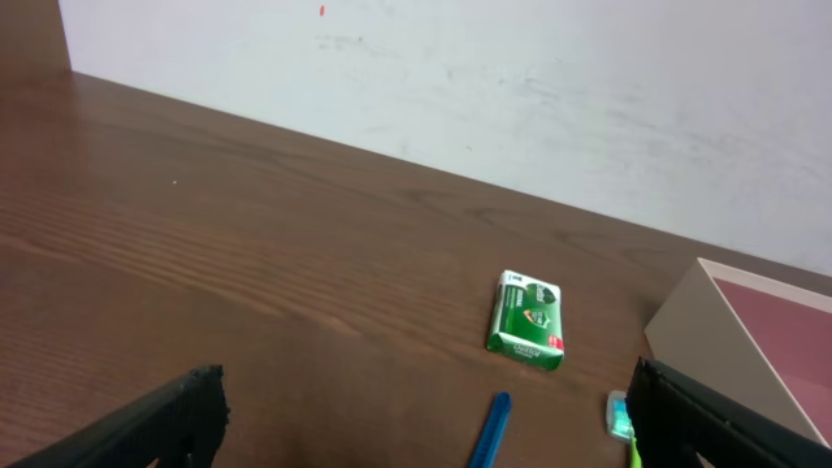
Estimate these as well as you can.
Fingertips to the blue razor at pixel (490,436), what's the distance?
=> 8.1in
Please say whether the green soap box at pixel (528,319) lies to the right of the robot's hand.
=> yes
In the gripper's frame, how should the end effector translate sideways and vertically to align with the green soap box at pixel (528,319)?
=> 3.5in right, 5.5in down
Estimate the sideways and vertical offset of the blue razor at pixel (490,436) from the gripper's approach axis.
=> 1.8in right, 6.4in down
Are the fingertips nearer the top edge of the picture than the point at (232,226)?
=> no
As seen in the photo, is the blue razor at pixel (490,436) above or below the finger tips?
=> below
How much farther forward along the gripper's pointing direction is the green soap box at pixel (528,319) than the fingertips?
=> 8.2in
